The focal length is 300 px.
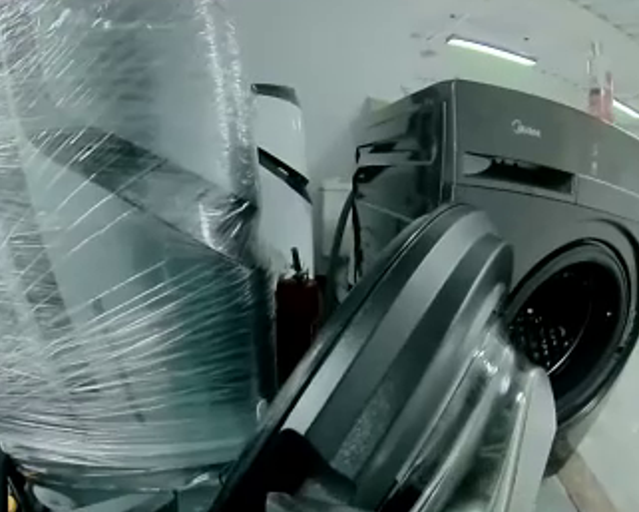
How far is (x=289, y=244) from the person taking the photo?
1.262m

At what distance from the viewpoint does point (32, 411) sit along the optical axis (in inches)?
12.09

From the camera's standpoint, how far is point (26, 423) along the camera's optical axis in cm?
30.9

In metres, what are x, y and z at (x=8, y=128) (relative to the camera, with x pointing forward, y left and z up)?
(0.251, 0.351, 0.194)

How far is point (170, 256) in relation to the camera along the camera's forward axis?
35.6 centimetres

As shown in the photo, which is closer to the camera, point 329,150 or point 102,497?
point 102,497

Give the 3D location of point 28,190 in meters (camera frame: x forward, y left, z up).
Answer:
(0.270, 0.340, 0.111)

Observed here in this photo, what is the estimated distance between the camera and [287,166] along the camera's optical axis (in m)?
1.224

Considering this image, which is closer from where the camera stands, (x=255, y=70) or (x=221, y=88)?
(x=221, y=88)

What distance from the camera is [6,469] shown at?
28.1 cm

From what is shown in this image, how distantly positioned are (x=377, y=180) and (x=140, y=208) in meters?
0.536

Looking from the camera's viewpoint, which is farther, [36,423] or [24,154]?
[36,423]

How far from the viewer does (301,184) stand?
1.273 m

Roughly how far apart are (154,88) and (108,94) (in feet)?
0.183

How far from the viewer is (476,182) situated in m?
0.417

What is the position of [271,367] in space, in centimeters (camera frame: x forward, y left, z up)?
(52.3, 8.1, -20.2)

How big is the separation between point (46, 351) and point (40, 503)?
0.568 metres

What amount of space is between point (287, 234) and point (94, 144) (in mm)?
955

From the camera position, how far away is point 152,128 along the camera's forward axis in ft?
1.109

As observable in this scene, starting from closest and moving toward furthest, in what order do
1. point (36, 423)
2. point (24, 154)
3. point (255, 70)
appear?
point (24, 154) < point (36, 423) < point (255, 70)

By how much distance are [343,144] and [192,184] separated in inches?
59.57

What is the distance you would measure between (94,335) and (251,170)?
0.343m

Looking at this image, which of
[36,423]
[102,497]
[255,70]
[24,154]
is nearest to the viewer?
[24,154]
